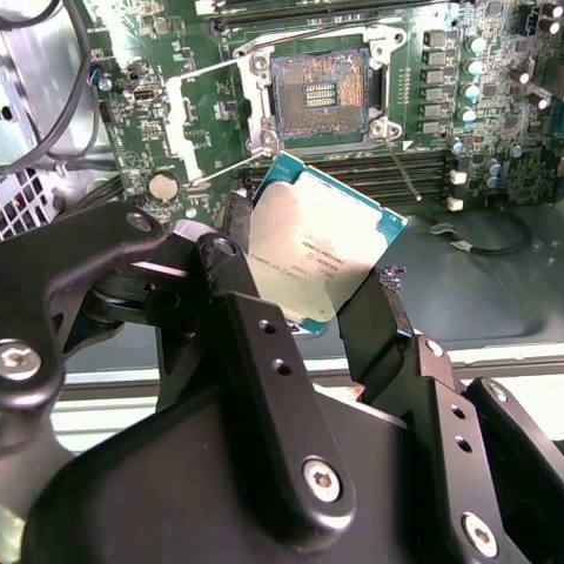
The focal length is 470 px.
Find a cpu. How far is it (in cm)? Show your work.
Location: (323, 249)
Edge pixels: (252, 213), (363, 279)
Size in the image = √((363 − 252)² + (279 − 213)²) = 129 px
True size ≈ 4.1 cm
Distance = focal length × true size / size in the image = 470 × 4.1 / 129 = 14.9 cm
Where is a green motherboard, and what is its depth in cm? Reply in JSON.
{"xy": [134, 131], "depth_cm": 30.9}
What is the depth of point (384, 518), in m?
0.069
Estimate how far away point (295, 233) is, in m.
0.143
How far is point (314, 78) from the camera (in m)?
0.283
